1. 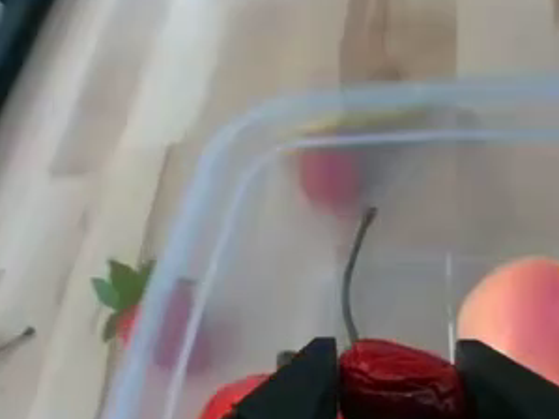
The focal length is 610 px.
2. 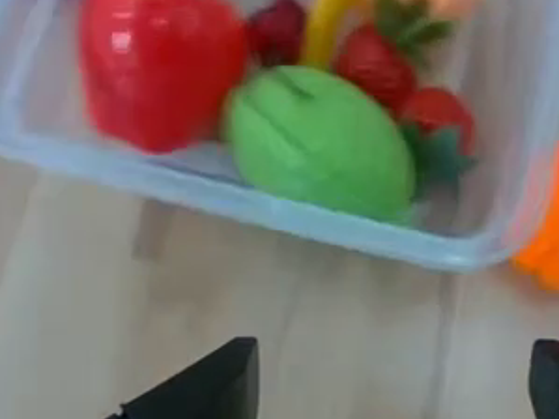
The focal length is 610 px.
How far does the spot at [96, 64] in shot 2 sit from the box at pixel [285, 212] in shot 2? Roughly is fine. 8 centimeters
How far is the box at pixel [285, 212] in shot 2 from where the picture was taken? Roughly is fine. 16 centimeters
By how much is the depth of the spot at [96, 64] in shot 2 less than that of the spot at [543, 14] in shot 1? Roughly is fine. 8 centimeters
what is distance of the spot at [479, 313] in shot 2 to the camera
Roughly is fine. 22 centimeters
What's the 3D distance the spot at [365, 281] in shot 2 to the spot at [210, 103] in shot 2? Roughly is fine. 8 centimeters
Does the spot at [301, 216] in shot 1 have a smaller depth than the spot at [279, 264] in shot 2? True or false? False
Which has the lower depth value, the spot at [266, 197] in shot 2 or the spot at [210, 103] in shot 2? The spot at [266, 197] in shot 2
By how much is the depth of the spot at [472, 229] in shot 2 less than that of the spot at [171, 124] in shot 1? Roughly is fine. 11 centimeters
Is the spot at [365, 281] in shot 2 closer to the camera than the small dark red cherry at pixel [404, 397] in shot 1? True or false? False
